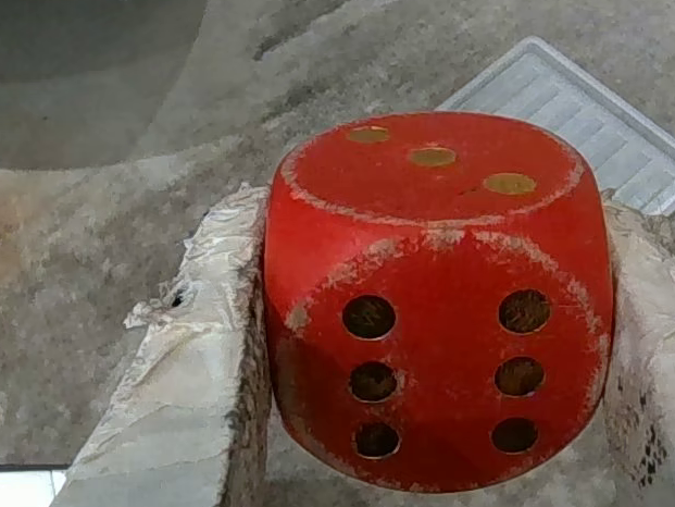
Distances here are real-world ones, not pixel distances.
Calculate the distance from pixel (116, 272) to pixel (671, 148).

61.8 cm

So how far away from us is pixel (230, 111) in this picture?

84.5 cm

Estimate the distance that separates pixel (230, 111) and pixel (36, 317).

32.0 cm

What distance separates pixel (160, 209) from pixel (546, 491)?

50.5 cm

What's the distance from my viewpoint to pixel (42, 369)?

74.2 cm

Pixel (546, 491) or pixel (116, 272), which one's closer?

pixel (546, 491)

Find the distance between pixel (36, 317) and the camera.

76.8 cm

